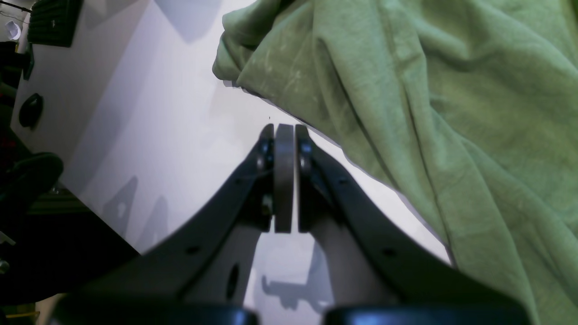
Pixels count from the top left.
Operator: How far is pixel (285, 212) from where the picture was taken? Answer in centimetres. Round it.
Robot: 10 cm
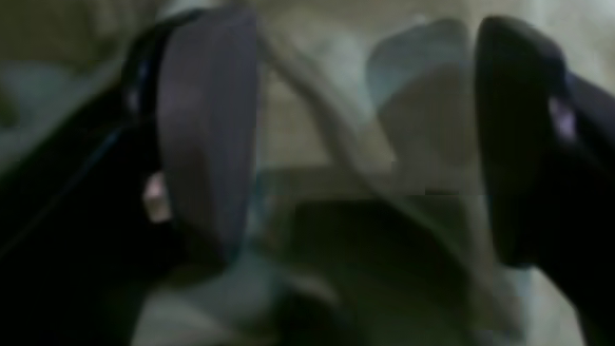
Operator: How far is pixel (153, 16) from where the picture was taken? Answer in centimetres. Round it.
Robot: 11 cm
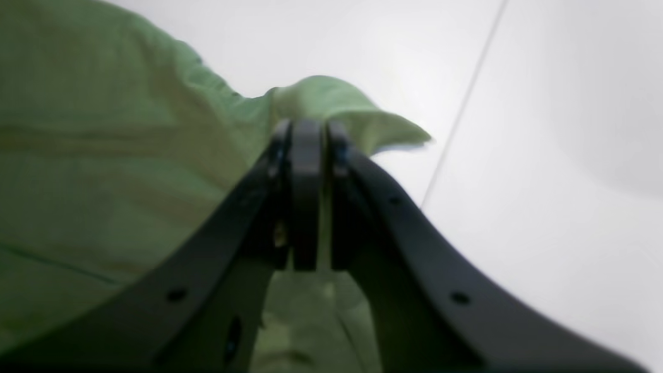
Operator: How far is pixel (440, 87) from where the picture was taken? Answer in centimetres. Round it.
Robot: 23 cm
